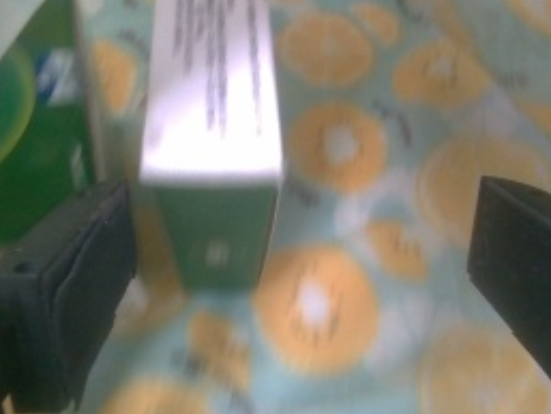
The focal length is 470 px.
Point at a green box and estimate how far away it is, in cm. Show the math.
Position in the image: (217, 134)
Edges: (146, 104), (277, 104)
Size in pixels = 277 - 146 = 131 px
Actual size ~ 2.8 cm
Distance = focal length * actual size / size in pixels = 470 * 2.8 / 131 = 10.0 cm
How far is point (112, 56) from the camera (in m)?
0.22
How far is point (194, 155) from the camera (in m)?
0.09
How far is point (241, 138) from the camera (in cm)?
9.6
